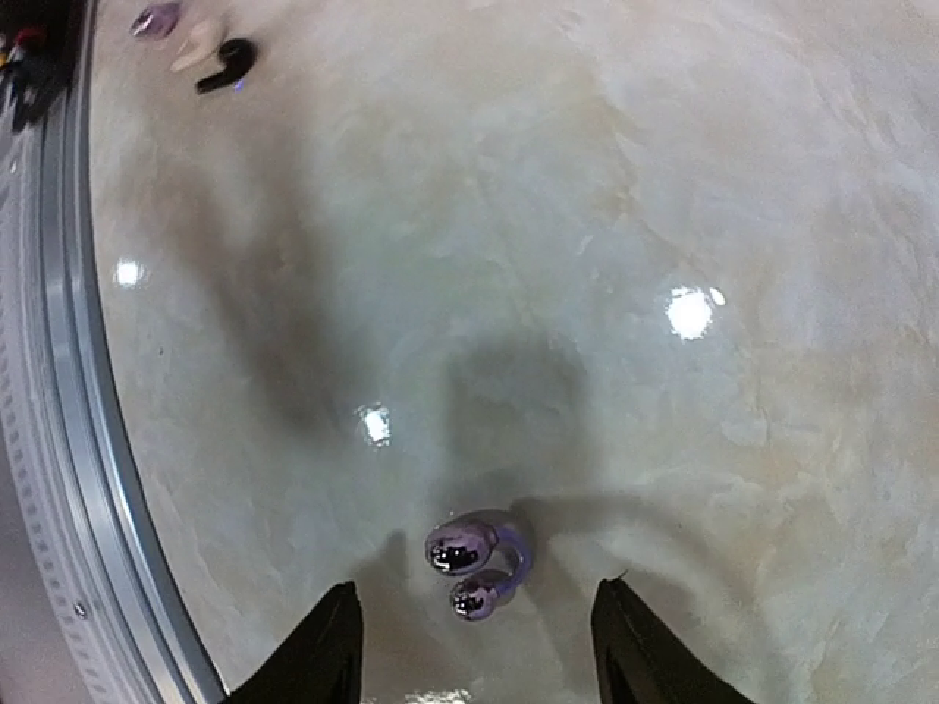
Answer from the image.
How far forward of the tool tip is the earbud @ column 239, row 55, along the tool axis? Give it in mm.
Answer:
~125 mm
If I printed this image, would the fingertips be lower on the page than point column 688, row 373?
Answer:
yes
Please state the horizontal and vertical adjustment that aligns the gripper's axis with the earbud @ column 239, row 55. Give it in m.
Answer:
left by 0.09 m, up by 0.12 m
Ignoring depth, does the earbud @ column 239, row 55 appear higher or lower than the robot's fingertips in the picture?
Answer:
higher
